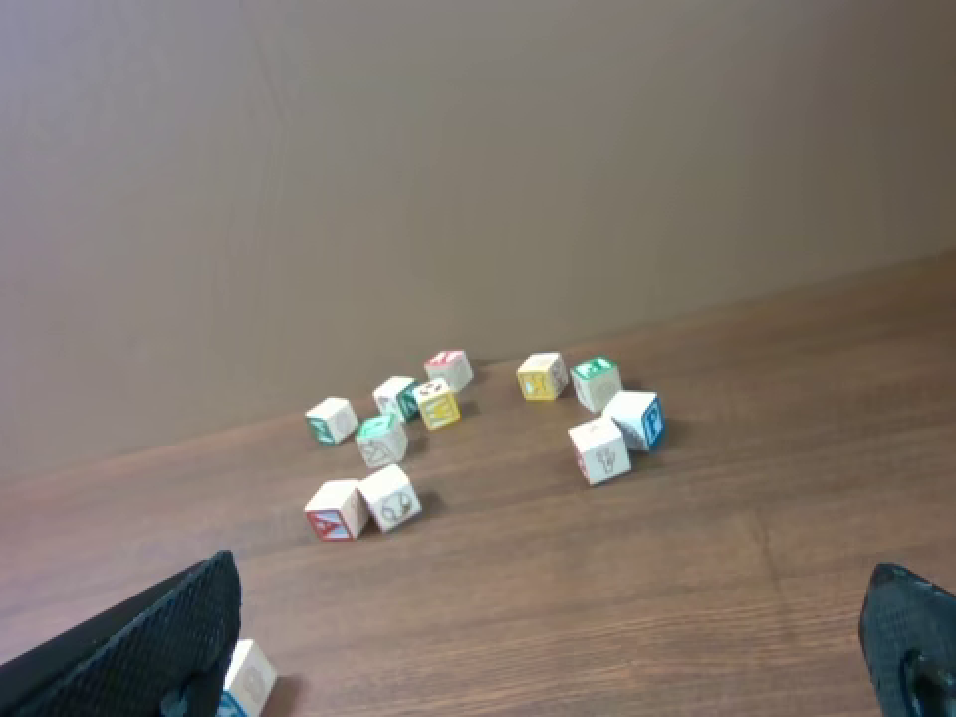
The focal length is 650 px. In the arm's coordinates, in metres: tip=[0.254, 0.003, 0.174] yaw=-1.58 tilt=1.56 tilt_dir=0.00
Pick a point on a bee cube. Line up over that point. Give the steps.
Bee cube: at (594, 437)
Spot straight below the gripper: below the image
Gap right in the image ~ -0.017 m
Gap up in the image ~ 0.293 m
Image right, in the arm's axes = (cos(yaw), sin(yaw)) = (cos(-1.58), sin(-1.58)) = (-0.009, -1.000)
Image up, in the arm's axes = (-sin(yaw), cos(yaw)) = (1.000, -0.009)
Move = gap right * image right + gap up * image up = -0.017 * (-0.009, -1.000) + 0.293 * (1.000, -0.009) = (0.293, 0.014) m
New position = tip + move = (0.254, 0.003) + (0.293, 0.014) = (0.547, 0.017) m
Distance to move = sqrt(0.293**2 + 0.014**2) = 0.293 m
Lined up before moving (within 0.02 m)? 0.293 >= 0.02, so no
